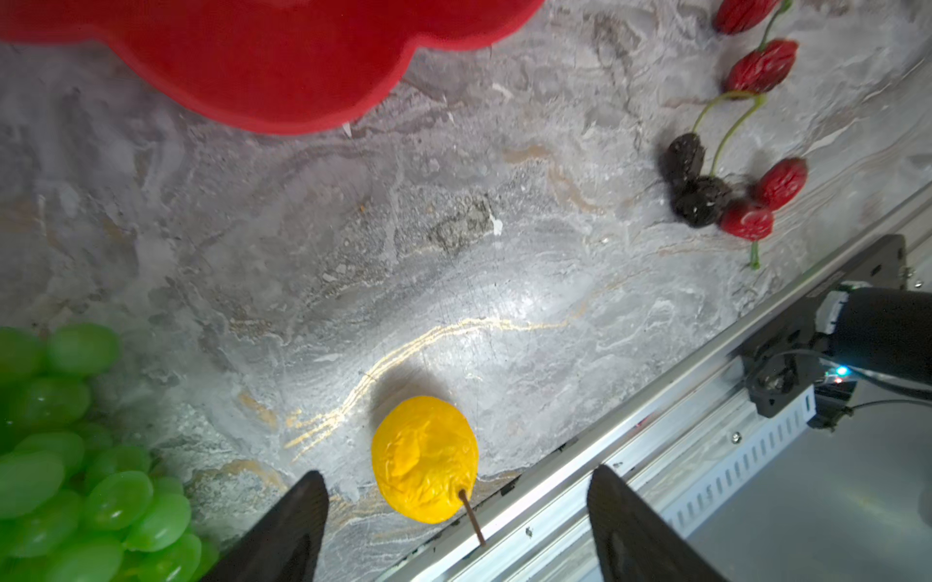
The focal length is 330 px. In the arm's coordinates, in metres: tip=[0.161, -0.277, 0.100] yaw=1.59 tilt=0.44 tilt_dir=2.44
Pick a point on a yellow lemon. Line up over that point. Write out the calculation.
Yellow lemon: at (425, 458)
Going straight down, the gripper lands at: (403, 376)
Error right in the image ≈ 0.002 m
Error up in the image ≈ -0.019 m
Image right, in the arm's axes = (cos(yaw), sin(yaw)) = (cos(1.59), sin(1.59)) = (-0.019, 1.000)
Image up, in the arm's axes = (-sin(yaw), cos(yaw)) = (-1.000, -0.019)
Move = error right * image right + error up * image up = 0.002 * (-0.019, 1.000) + (-0.019) * (-1.000, -0.019) = (0.019, 0.002) m
Goal = tip + move = (0.161, -0.277) + (0.019, 0.002) = (0.180, -0.275) m
Length of the move = sqrt(0.019^2 + 0.002^2) = 0.019 m
Already lined up (within 0.02 m)? 0.019 < 0.02, so yes
